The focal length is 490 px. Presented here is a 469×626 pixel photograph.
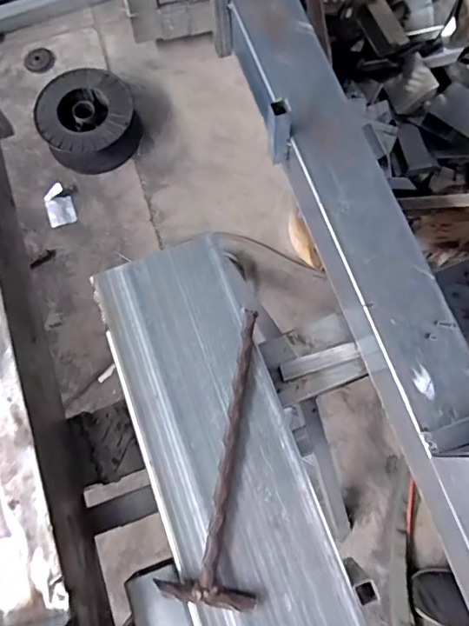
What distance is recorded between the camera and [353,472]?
1.146m

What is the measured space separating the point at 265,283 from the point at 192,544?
860 millimetres

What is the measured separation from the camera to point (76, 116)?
1.282 meters

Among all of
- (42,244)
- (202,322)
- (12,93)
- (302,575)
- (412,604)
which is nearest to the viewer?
(302,575)

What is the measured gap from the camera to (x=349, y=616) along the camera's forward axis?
44.0 centimetres

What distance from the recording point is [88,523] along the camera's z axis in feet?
1.658

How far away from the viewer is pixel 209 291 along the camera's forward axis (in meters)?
0.532

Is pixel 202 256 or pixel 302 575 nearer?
pixel 302 575

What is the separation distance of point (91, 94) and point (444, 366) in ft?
3.915

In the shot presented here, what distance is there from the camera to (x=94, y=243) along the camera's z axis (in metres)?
1.298

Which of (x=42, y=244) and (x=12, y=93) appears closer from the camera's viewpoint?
(x=42, y=244)

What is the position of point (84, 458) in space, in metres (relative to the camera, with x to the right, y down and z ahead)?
(-0.165, 0.161, 0.538)

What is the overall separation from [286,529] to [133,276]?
0.998 ft

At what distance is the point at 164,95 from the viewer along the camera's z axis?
4.600ft

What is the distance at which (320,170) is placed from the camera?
0.520 meters

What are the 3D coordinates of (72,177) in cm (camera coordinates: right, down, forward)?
(-44.0, -36.7, 132.4)

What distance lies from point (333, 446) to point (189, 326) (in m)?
0.754

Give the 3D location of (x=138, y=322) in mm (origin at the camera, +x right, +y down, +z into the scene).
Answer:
(-103, 10, 525)

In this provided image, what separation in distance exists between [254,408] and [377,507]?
78.2 cm

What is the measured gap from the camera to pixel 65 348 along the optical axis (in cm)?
121.2

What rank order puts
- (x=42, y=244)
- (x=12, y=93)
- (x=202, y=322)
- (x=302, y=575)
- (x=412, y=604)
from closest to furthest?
(x=302, y=575) < (x=202, y=322) < (x=412, y=604) < (x=42, y=244) < (x=12, y=93)

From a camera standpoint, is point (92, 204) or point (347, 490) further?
point (92, 204)

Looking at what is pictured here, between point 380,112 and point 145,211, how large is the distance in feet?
2.166
